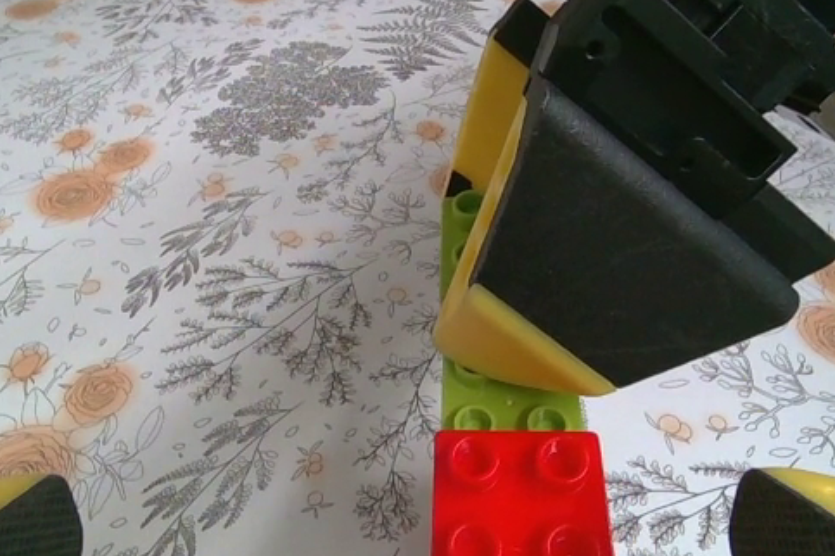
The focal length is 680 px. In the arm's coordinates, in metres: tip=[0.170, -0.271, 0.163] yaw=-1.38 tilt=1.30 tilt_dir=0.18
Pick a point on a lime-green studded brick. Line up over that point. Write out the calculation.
Lime-green studded brick: pixel (510, 399)
Spot straight below the gripper: below the picture
Gap right in the picture ≈ 0.024 m
Gap up in the picture ≈ 0.042 m
Picture right, in the arm's axes = (cos(yaw), sin(yaw)) = (cos(-1.38), sin(-1.38)) = (0.190, -0.982)
Picture up, in the arm's axes = (-sin(yaw), cos(yaw)) = (0.982, 0.190)
Move = gap right × picture right + gap up × picture up = 0.024 × (0.190, -0.982) + 0.042 × (0.982, 0.190) = (0.046, -0.016) m
Target = tip + move = (0.170, -0.271) + (0.046, -0.016) = (0.216, -0.287) m
Length of the move = √(0.046² + (-0.016)²) = 0.049 m
Lined up before moving (within 0.02 m)? 0.049 ≥ 0.02, so no
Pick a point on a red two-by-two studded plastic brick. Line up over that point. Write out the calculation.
Red two-by-two studded plastic brick: pixel (522, 529)
Spot straight below the gripper: below the picture
Gap right in the picture ≈ 0.022 m
Gap up in the picture ≈ 0.011 m
Picture right, in the arm's axes = (cos(yaw), sin(yaw)) = (cos(-1.38), sin(-1.38)) = (0.190, -0.982)
Picture up, in the arm's axes = (-sin(yaw), cos(yaw)) = (0.982, 0.190)
Move = gap right × picture right + gap up × picture up = 0.022 × (0.190, -0.982) + 0.011 × (0.982, 0.190) = (0.015, -0.020) m
Target = tip + move = (0.170, -0.271) + (0.015, -0.020) = (0.185, -0.291) m
Length of the move = √(0.015² + (-0.020)²) = 0.025 m
Lined up before moving (within 0.02 m)? 0.025 ≥ 0.02, so no
